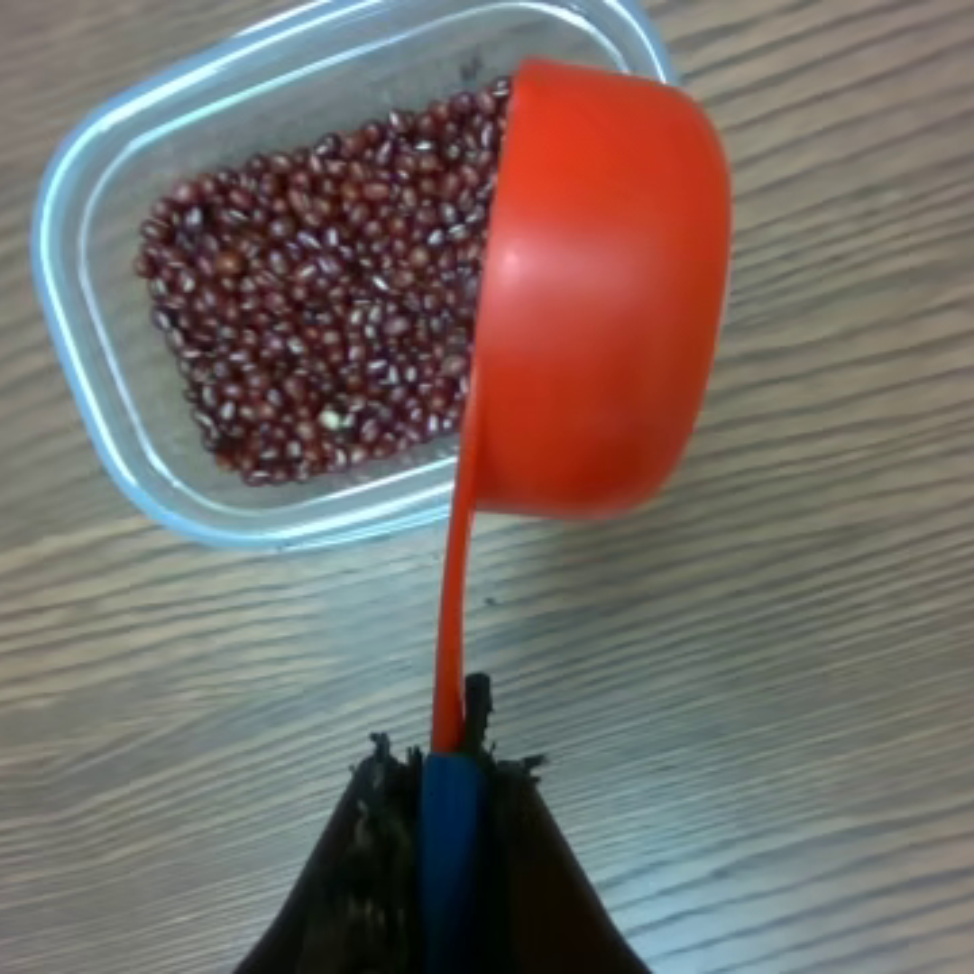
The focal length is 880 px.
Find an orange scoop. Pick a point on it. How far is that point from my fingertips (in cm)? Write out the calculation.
Where the fingertips would meet: pixel (467, 805), depth: about 9.5 cm
Orange scoop: pixel (604, 266), depth: about 11.3 cm
Forward = object depth - fingertip depth = 11.3 - 9.5 = 1.8 cm
Right of the fingertips: about 1.8 cm
Down from the fingertips: about -6.3 cm
Total distance = sqrt(forward^2 + right^2 + down^2) = sqrt(1.8^2 + 1.8^2 + (-6.3)^2) = 6.8 cm
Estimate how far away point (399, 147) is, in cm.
24.6
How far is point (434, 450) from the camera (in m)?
0.257
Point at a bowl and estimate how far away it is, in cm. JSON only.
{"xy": [347, 58], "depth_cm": 20.9}
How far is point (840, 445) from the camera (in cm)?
27.6
